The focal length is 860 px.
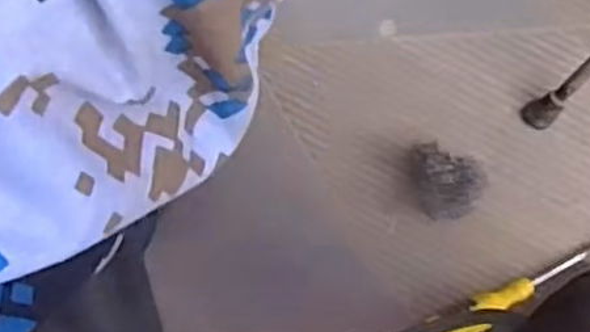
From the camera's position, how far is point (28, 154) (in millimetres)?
175

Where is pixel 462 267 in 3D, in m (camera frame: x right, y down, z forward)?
(0.146, 0.089, 0.778)

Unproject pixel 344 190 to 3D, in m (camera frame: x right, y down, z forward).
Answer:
(0.043, 0.022, 0.761)

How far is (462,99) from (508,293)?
0.175 meters

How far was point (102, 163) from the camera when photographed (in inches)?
7.45

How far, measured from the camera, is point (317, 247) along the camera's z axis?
76.4 centimetres

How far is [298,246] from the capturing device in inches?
29.90

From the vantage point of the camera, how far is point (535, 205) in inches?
30.72

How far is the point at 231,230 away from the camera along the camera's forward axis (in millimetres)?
737

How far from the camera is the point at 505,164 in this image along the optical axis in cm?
77.7

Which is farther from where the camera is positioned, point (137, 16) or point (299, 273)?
point (299, 273)

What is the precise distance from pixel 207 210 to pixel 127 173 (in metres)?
0.534

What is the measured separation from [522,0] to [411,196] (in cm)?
20.4

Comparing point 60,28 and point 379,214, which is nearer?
point 60,28

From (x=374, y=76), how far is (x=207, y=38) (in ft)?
1.920

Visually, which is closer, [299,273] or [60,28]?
[60,28]

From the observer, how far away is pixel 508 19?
794 millimetres

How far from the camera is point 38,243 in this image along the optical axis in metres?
0.183

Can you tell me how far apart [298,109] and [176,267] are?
17.0cm

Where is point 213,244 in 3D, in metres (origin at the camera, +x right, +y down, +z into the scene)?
(-0.070, 0.068, 0.733)

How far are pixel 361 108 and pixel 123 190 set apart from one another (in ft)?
1.889
